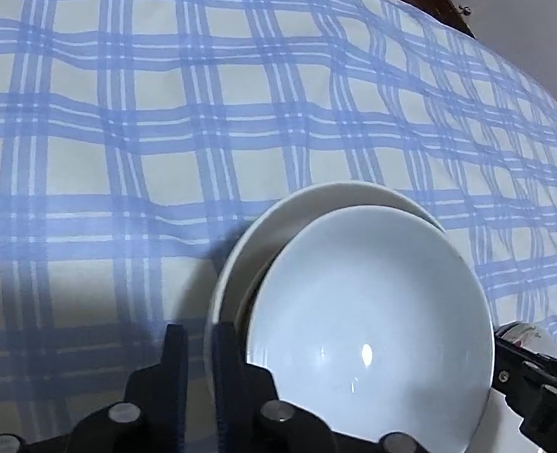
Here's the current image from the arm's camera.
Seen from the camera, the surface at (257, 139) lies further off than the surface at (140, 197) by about 3.9cm.
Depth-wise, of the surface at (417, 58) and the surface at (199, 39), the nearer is the surface at (199, 39).
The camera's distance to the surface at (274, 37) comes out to 24.6cm.
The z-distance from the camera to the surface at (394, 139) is 26.4cm.
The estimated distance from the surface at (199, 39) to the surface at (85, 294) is 17.0cm.
